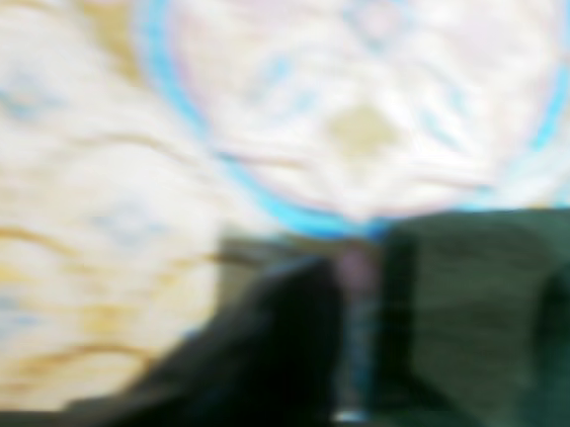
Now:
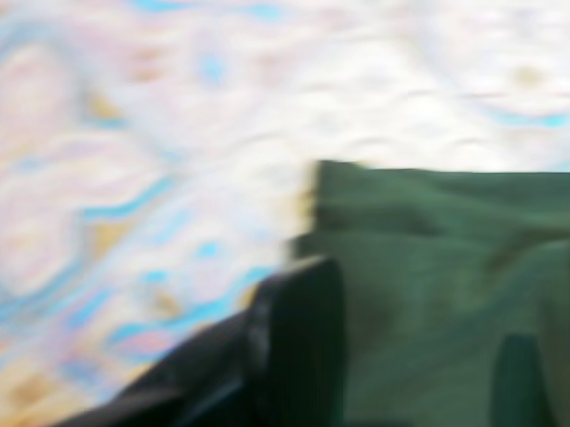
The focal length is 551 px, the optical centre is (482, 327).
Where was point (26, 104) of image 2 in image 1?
out of view
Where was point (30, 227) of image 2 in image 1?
out of view
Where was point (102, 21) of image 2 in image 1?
out of view
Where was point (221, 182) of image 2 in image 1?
out of view
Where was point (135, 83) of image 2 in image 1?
out of view
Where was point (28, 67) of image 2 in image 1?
out of view
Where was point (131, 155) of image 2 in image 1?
out of view
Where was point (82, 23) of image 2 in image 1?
out of view
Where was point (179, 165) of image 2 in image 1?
out of view
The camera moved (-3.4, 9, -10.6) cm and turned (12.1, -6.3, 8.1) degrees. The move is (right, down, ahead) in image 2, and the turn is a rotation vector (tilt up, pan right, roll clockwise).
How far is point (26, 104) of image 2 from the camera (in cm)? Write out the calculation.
Match in image 1: out of view, so can't triangulate
Depth ≈ 19.8 cm
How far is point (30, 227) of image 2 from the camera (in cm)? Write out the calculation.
Match in image 1: out of view, so can't triangulate
Depth ≈ 19.6 cm
